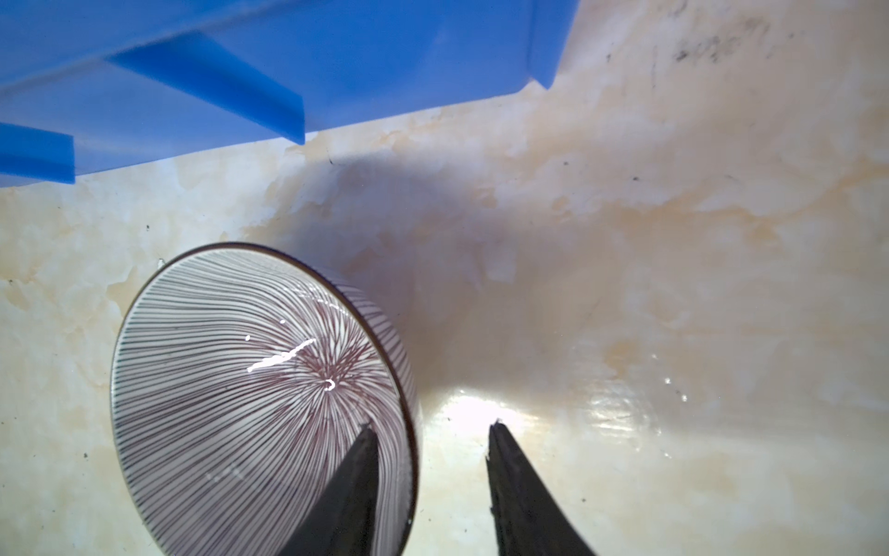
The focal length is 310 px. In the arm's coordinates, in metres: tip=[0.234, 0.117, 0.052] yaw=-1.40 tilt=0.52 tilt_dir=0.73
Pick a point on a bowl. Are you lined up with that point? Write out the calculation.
Bowl: pixel (249, 384)
Spot straight below the gripper: (428, 441)
Offset right in the image ≈ -0.085 m
Offset up in the image ≈ 0.000 m
Image right, in the arm's axes = (cos(yaw), sin(yaw)) = (cos(-1.40), sin(-1.40)) = (0.170, -0.985)
Image up, in the arm's axes = (-sin(yaw), cos(yaw)) = (0.985, 0.170)
Move = offset right × image right + offset up × image up = -0.085 × (0.170, -0.985) + 0.000 × (0.985, 0.170) = (-0.014, 0.084) m
Target = tip + move = (0.234, 0.117) + (-0.014, 0.084) = (0.220, 0.201) m
Distance to move = √((-0.014)² + 0.084²) = 0.085 m
Lined up (within 0.02 m)? 0.085 ≥ 0.02, so no
